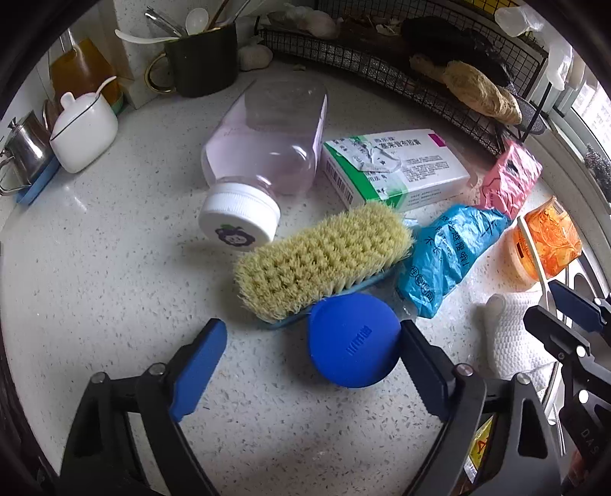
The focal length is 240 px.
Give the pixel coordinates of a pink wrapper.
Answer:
(510,181)

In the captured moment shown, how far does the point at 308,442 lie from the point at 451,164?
199 mm

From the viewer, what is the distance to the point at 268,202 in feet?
0.320

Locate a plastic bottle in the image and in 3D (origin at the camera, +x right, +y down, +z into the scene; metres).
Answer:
[264, 153], at (-0.020, -0.050, 0.104)

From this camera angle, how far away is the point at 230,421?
9.2 centimetres

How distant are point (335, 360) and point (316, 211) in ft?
0.291

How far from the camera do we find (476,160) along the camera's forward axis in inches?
7.18

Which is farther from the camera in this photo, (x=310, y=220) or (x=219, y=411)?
(x=310, y=220)

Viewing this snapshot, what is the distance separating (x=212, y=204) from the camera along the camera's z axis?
0.301ft

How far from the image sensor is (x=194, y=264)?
0.126 metres

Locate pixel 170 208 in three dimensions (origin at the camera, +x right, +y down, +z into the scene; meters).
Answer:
(-0.094, -0.033, 0.142)

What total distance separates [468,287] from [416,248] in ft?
0.190

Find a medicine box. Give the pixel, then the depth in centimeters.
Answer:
(397,168), 13.2 centimeters

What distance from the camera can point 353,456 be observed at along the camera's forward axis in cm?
8.6

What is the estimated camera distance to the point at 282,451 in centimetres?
8.7

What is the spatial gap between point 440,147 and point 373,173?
3.11 inches

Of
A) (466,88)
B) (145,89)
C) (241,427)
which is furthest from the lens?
(145,89)

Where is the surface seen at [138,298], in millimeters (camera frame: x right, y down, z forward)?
(-102, 26, 115)

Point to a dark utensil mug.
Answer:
(202, 61)

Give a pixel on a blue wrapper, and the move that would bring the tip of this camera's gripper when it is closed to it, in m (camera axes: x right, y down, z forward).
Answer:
(447,260), offset (0.073, -0.033, -0.024)

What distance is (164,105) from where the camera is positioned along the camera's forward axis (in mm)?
206

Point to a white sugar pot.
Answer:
[84,130]

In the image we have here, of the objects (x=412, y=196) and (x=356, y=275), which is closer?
(x=356, y=275)
